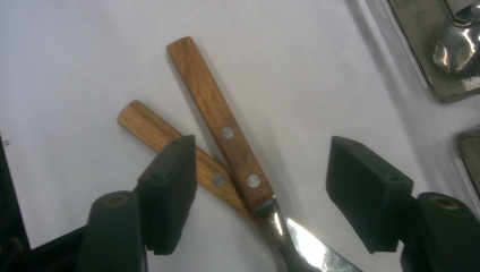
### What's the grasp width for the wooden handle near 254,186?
0.014 m

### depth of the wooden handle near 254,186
0.118 m

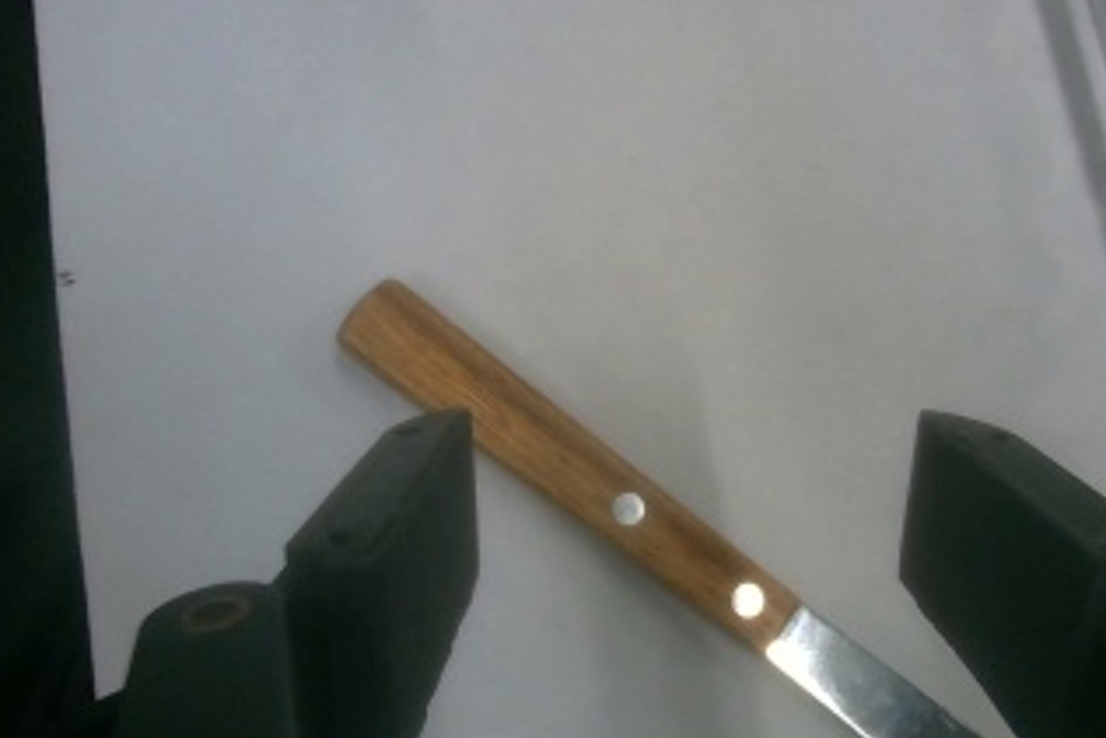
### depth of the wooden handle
0.139 m

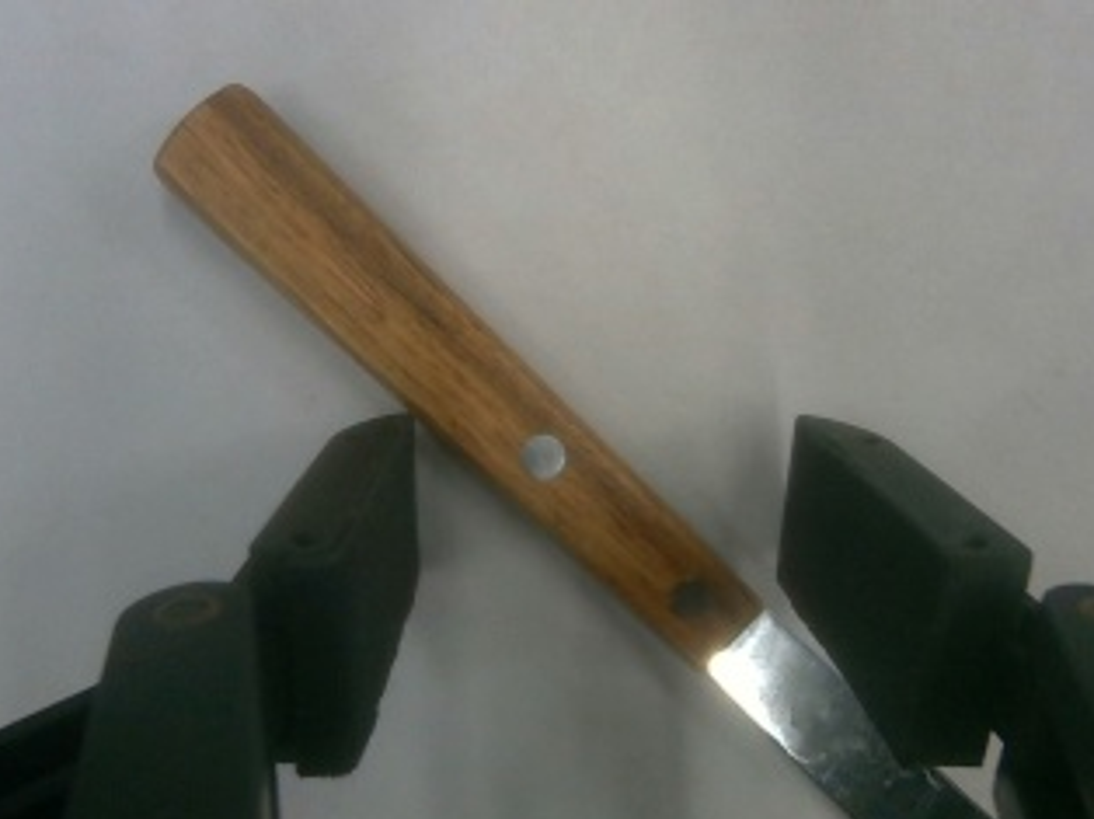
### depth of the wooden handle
0.094 m

